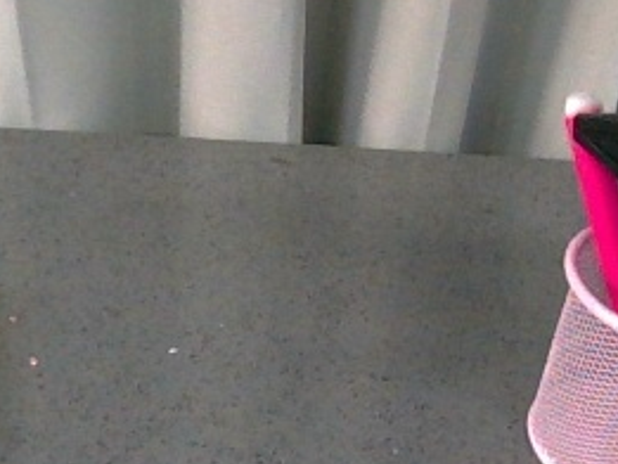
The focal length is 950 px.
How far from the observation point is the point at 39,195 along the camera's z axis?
588mm

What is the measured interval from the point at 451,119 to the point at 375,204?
4.13 inches

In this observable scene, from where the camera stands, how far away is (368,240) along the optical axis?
1.899ft

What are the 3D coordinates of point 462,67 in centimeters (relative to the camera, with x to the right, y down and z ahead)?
(10.4, -11.2, 65.3)

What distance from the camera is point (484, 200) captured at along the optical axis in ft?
2.068

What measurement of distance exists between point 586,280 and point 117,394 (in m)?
0.217

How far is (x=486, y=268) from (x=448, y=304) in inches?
1.81

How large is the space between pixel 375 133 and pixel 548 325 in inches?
8.39

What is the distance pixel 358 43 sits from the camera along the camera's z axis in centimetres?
65.1

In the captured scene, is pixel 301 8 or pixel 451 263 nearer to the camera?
pixel 451 263

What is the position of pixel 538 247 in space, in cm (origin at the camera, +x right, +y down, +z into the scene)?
(13.8, 0.9, 58.8)

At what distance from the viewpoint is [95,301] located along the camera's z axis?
1.645ft

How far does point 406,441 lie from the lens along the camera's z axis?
0.439 m

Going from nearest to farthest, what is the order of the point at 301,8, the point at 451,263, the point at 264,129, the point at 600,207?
the point at 600,207 < the point at 451,263 < the point at 301,8 < the point at 264,129

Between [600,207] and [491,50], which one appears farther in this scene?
[491,50]

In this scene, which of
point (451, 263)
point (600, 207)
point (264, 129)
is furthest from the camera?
point (264, 129)

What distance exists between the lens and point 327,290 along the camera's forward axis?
1.746 ft

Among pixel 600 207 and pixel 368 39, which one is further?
pixel 368 39

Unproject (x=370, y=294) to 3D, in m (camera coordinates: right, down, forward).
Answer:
(0.033, 0.034, 0.532)

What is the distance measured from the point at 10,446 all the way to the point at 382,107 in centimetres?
36.3

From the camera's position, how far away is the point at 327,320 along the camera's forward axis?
507 mm

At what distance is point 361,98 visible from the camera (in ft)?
2.199
